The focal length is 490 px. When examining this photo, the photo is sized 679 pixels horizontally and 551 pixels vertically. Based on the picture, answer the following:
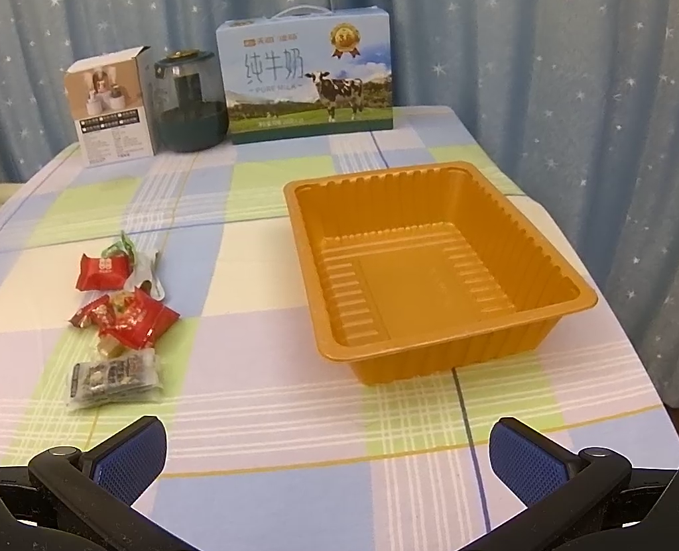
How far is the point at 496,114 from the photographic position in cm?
95.0

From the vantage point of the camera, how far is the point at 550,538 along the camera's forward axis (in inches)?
2.36

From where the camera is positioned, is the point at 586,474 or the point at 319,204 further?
the point at 319,204

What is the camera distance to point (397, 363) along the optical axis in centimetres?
35.7

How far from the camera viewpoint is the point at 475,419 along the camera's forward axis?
1.136 ft

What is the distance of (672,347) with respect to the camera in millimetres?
1109

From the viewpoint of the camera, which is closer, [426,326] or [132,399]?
[132,399]

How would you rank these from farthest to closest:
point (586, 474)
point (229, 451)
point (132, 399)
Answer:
point (132, 399) > point (229, 451) > point (586, 474)

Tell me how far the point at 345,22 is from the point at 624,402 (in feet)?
2.176

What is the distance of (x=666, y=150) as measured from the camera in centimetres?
93.1

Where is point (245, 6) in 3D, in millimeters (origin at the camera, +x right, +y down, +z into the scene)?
(-205, -606, 984)

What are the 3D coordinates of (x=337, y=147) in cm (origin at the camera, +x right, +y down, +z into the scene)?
(-0.3, -20.4, 77.3)

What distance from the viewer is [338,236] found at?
0.552 meters

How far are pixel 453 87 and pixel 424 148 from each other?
0.293 metres

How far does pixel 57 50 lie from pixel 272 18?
28.67 inches

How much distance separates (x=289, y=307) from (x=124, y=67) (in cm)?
54.9

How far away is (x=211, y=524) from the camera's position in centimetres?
28.9

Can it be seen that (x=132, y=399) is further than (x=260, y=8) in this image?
No

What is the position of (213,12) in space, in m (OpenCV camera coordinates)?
(-0.272, -0.585, 0.966)

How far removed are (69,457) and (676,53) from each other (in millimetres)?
1156

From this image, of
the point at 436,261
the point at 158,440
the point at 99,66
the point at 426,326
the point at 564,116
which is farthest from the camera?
the point at 564,116

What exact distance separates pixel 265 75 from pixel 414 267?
0.448 m

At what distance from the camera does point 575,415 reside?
1.104 ft
